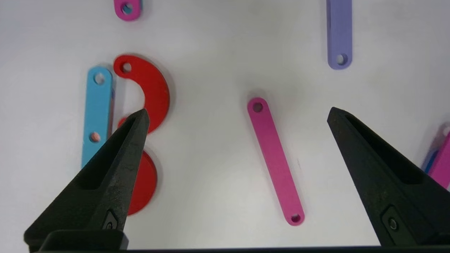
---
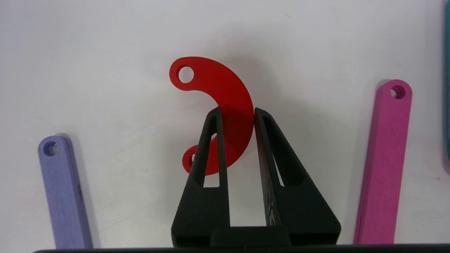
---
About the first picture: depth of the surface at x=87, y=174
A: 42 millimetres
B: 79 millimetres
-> B
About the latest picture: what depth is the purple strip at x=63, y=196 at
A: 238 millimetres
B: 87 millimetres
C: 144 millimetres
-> C
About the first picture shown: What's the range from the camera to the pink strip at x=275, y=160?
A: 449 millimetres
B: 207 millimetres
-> B
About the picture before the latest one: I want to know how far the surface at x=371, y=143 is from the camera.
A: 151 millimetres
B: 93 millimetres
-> B
